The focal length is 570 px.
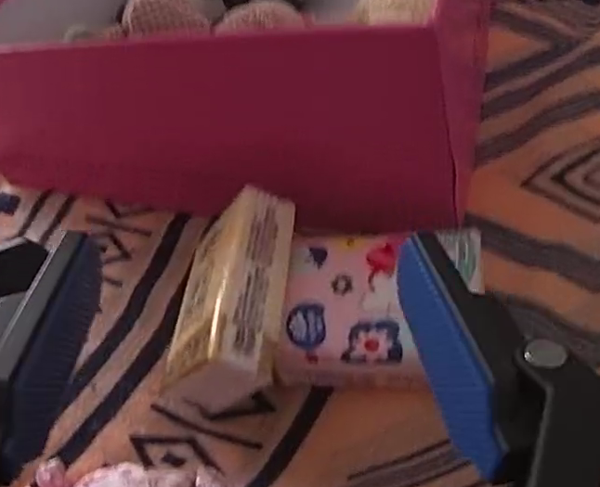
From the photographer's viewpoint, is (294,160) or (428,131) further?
(294,160)

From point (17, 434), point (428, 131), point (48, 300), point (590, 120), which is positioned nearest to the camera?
point (17, 434)

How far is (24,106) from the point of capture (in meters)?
0.258

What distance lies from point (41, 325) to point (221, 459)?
135mm

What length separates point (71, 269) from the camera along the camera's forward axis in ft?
0.319

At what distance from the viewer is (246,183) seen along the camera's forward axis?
244 millimetres

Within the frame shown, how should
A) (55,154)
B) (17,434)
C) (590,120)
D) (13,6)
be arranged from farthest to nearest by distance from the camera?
(13,6), (55,154), (590,120), (17,434)

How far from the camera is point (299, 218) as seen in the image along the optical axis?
0.830 feet

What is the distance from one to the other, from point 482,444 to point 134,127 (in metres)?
0.207

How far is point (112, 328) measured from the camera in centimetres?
25.0

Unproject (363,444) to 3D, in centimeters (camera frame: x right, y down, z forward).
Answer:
(2.3, 7.2, 19.1)

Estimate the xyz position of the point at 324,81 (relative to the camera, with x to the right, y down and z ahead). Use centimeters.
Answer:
(0.8, -5.3, 18.2)

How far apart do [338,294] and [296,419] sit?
4.9 cm

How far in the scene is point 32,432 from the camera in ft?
0.244

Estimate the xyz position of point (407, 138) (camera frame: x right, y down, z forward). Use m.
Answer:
(0.037, -0.035, 0.192)

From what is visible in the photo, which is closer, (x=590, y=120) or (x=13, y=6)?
(x=590, y=120)

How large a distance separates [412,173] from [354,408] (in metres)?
0.088

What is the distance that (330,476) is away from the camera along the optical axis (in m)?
0.187

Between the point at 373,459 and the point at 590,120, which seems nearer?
the point at 373,459

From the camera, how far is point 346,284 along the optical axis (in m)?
0.205

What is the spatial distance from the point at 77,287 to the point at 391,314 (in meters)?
0.119

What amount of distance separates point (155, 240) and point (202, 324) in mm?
100

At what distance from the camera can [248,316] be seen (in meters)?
0.185
